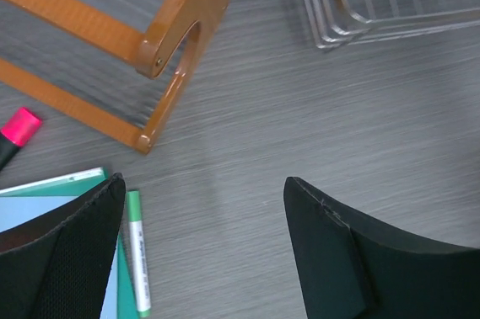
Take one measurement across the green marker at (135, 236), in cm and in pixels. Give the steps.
True size ≈ 12.1 cm
Edges: (131, 191), (144, 317)
Apparent size = sqrt((144 - 131)^2 + (317 - 191)^2) = 127 px
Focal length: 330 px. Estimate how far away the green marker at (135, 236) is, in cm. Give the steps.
Depth = focal length * true size / apparent size = 330 * 12.1 / 127 = 31.4 cm
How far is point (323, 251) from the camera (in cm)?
10.2
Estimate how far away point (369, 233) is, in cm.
8.3
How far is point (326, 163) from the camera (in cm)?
36.3
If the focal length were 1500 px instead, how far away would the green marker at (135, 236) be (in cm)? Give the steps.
Depth = focal length * true size / apparent size = 1500 * 12.1 / 127 = 142.9 cm
